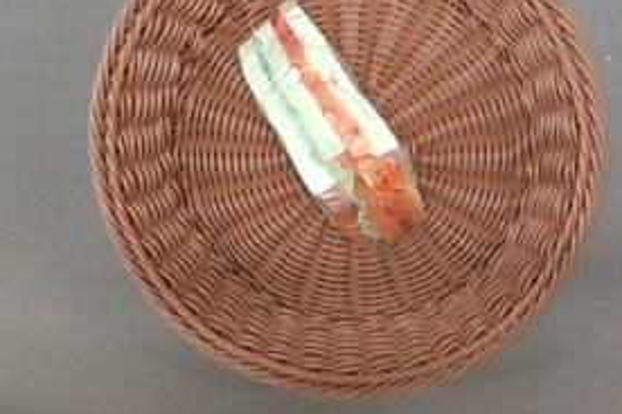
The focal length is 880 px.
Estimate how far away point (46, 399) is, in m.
0.591
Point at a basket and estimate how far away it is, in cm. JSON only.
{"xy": [194, 280], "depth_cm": 53.7}
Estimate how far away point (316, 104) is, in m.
0.452
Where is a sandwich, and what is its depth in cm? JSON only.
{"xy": [330, 122], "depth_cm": 44.0}
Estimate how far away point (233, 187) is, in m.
0.547
